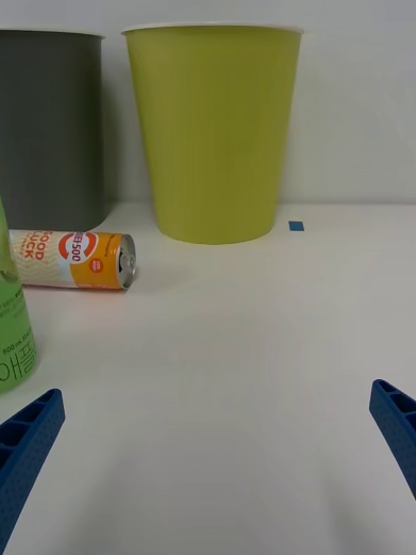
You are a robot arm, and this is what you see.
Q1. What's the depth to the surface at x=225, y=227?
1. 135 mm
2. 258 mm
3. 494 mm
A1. 3. 494 mm

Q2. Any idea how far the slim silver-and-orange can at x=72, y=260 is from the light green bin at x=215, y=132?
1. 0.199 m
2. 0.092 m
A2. 1. 0.199 m

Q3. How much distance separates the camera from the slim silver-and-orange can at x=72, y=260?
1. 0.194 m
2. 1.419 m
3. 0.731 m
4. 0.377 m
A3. 4. 0.377 m

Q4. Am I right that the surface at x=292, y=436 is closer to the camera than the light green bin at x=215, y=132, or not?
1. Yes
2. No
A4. 1. Yes

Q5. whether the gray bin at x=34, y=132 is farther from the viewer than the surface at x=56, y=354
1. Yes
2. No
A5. 1. Yes

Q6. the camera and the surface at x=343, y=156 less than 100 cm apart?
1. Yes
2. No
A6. 1. Yes

